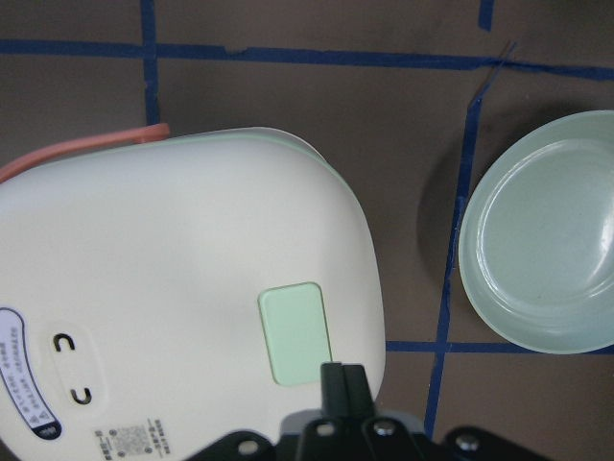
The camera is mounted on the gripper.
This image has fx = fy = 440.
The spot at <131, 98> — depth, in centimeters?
33.1 centimetres
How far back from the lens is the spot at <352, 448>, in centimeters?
10.8 centimetres
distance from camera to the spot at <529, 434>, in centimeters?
42.5 centimetres
